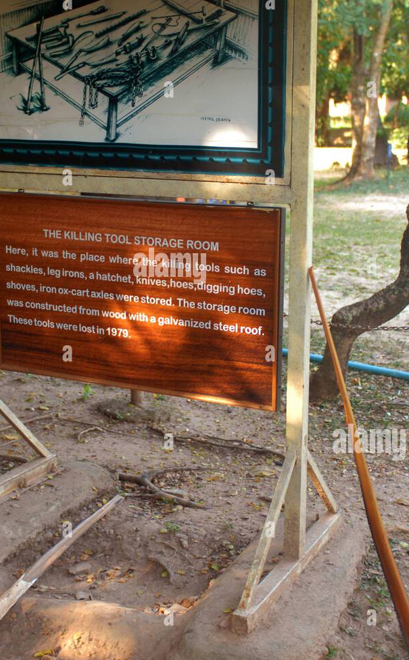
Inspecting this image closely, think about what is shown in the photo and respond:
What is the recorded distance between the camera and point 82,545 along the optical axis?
5259mm

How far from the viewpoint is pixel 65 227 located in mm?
4857

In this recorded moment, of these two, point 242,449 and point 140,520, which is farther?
point 242,449

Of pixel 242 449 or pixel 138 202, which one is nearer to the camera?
pixel 138 202

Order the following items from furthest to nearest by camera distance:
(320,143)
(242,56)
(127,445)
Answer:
(320,143) → (127,445) → (242,56)

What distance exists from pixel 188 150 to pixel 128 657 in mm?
2360

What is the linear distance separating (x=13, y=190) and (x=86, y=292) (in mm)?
714

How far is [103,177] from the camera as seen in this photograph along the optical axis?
4611 millimetres

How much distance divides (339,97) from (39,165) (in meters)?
30.7

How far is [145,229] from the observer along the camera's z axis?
181 inches

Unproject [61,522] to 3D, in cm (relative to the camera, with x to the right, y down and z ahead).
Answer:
(-83, 112, 529)

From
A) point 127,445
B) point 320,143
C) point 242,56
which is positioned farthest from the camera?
point 320,143

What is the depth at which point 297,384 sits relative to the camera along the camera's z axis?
4.32m

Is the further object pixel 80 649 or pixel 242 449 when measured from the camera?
pixel 242 449

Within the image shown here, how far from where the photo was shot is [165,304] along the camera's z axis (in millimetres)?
4611

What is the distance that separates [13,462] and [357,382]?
10.7 feet

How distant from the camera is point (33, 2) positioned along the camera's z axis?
15.3 feet

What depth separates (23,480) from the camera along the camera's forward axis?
554cm

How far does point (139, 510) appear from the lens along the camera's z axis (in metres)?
5.62

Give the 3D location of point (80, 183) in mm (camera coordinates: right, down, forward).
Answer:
(-641, -760, 4670)

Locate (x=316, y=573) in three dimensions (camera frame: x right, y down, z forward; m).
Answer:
(0.56, 1.20, 4.59)

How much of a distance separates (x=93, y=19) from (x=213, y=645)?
3021 millimetres

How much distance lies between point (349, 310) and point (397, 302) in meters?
0.41
